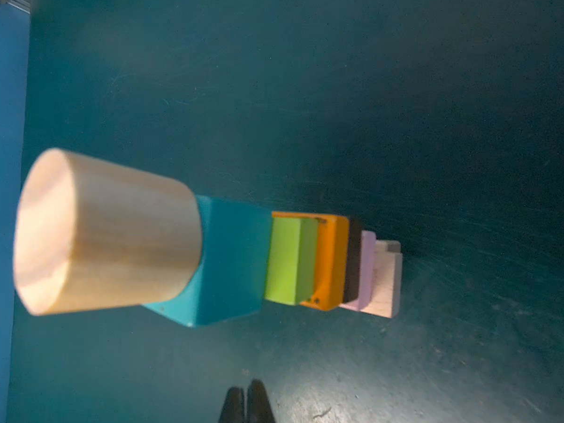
Query: How wide is the tan cylinder where the fingers would close on it? [meters]
Result: 0.028 meters.
Query: Please work out how wide the lime green brick is. [meters]
Result: 0.014 meters.
Query: I'd like the real length of the lime green brick, please. [meters]
Result: 0.024 meters.
Query: What's farther from the viewpoint: the lime green brick or the tan cylinder?
Result: The lime green brick.
